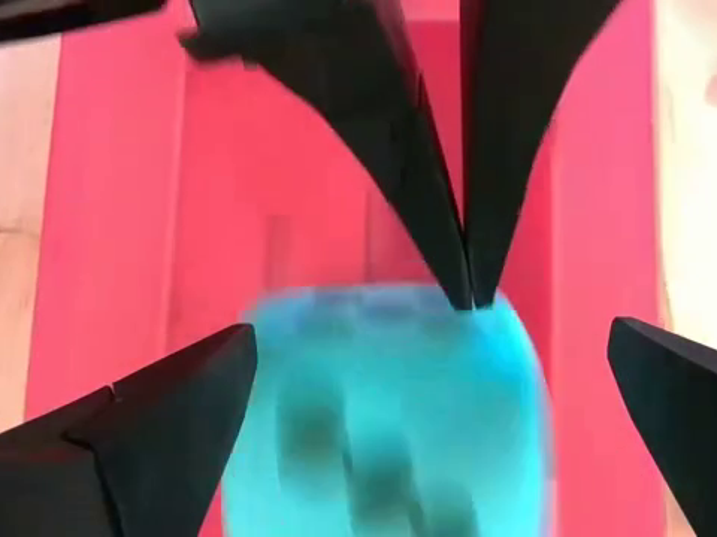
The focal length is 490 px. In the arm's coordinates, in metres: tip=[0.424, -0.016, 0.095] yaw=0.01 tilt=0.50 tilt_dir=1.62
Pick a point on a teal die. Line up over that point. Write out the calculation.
Teal die: pixel (389, 413)
Where the gripper would land: (440, 347)
Error right in the picture ≈ -0.013 m
Error up in the picture ≈ -0.016 m
Picture right, in the arm's axes = (cos(yaw), sin(yaw)) = (cos(0.01), sin(0.01)) = (1.000, 0.010)
Picture up, in the arm's axes = (-sin(yaw), cos(yaw)) = (-0.010, 1.000)
Move = error right × picture right + error up × picture up = -0.013 × (1.000, 0.010) + (-0.016) × (-0.010, 1.000) = (-0.013, -0.016) m
New position = tip + move = (0.424, -0.016) + (-0.013, -0.016) = (0.411, -0.032) m
Distance to move = √((-0.013)² + (-0.016)²) = 0.021 m
Already lined up (within 0.02 m)? 0.021 ≥ 0.02, so no
